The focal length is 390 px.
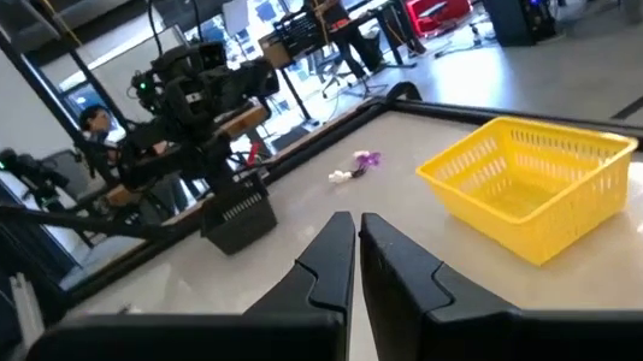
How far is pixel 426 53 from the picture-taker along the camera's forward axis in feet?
12.40

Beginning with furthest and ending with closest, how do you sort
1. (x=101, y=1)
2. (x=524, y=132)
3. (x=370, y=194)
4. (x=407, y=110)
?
(x=101, y=1)
(x=407, y=110)
(x=370, y=194)
(x=524, y=132)

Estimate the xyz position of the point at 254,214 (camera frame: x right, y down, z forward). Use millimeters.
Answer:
(-96, 49, 571)

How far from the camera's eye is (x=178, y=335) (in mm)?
35

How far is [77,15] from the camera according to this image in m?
2.87

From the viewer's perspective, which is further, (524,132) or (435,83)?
(435,83)

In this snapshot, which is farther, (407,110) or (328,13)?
(328,13)

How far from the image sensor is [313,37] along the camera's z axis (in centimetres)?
314.9

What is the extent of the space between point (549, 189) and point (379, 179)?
0.23m

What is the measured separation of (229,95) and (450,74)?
3.04 m

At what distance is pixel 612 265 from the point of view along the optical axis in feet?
0.86

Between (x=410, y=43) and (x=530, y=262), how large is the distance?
11.321 ft

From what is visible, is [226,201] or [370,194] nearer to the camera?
[370,194]

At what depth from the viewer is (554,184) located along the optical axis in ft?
1.17

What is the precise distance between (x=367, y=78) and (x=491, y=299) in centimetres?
350.3

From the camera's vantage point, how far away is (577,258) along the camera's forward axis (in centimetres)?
28.0

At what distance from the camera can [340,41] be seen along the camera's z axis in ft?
10.57

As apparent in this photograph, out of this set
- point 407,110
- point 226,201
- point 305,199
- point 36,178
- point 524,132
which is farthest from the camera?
point 36,178

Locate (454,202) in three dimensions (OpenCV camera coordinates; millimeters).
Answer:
(121, 20, 359)

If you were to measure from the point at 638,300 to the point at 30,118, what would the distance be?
12.350 ft

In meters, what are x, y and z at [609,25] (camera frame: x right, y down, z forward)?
(1.977, -1.060, 2.626)

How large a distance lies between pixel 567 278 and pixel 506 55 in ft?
10.66

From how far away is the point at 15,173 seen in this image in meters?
2.10
